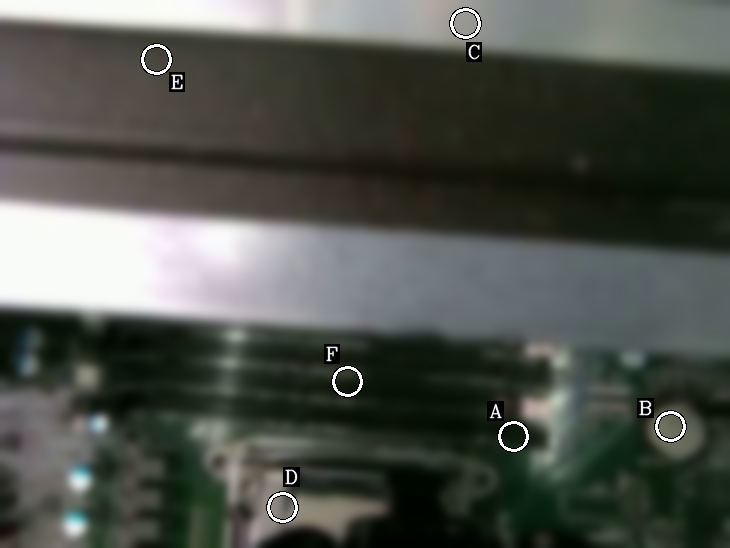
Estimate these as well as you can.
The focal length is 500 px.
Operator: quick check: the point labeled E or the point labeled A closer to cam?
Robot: the point labeled E
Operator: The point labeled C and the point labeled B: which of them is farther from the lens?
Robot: the point labeled C
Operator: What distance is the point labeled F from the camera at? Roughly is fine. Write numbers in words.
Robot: eighteen centimetres
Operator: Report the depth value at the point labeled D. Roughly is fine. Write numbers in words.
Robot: seventeen centimetres
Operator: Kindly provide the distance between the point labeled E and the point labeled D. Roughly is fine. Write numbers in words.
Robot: seventeen centimetres
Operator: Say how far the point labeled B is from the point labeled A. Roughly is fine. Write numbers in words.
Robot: six centimetres
